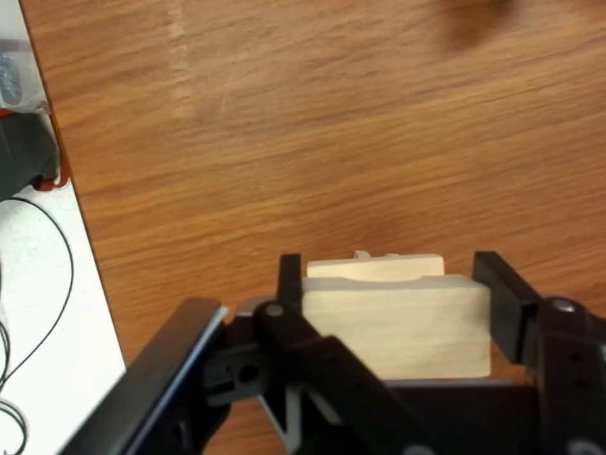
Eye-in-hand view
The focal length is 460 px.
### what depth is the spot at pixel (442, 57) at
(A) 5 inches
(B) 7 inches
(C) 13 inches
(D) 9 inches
D

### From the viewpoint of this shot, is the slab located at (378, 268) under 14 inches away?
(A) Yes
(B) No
A

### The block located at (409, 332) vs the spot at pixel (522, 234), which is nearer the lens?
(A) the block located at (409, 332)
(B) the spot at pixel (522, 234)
A

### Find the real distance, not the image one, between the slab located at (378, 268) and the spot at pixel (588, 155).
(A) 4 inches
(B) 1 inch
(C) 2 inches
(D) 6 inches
D

